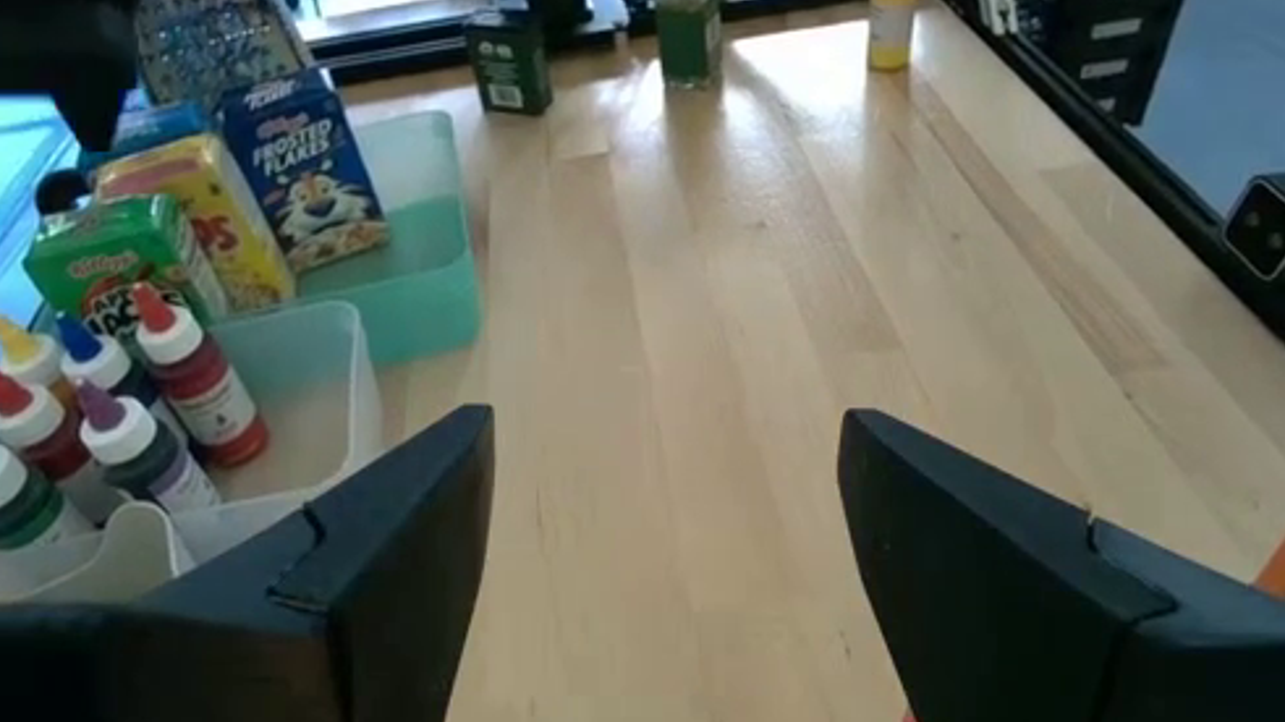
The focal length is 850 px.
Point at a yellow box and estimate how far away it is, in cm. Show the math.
Pixel: (187, 171)
Endpoints: (140, 153), (294, 283)
Apparent size = √((294 − 140)² + (283 − 153)²) = 202 px
Real size ≈ 12.2 cm
Distance from the camera = focal length × real size / apparent size = 850 × 12.2 / 202 = 51.3 cm
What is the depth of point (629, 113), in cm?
69.2
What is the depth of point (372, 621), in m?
0.07
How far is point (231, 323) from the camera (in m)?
0.46
